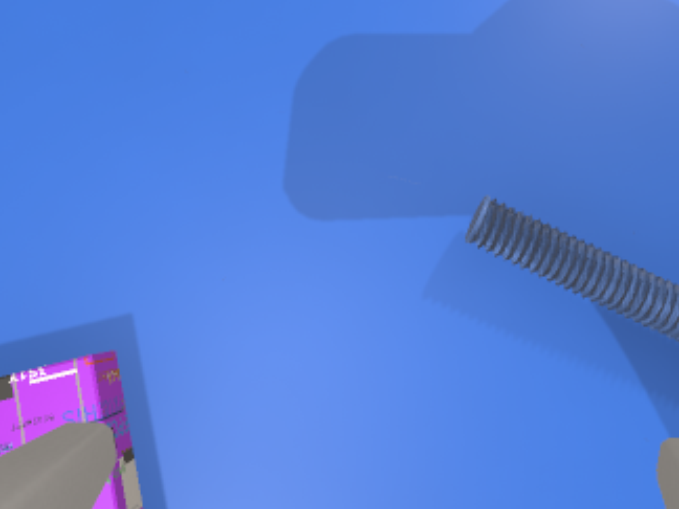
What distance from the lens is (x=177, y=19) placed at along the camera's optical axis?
0.259 m

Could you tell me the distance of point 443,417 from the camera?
0.243m

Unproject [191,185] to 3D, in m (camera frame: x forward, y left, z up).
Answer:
(0.253, 0.054, 0.027)

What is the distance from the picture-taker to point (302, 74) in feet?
0.837

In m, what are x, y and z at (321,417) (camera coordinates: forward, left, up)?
(0.244, 0.005, -0.059)

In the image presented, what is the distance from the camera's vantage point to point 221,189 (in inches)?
9.94

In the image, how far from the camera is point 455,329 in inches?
9.64

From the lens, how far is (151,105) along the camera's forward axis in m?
0.256

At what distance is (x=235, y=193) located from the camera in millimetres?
252

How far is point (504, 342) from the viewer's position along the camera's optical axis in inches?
9.59

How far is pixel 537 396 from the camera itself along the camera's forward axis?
0.793 ft

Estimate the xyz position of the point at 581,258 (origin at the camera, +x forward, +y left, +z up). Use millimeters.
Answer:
(220, -87, -2)
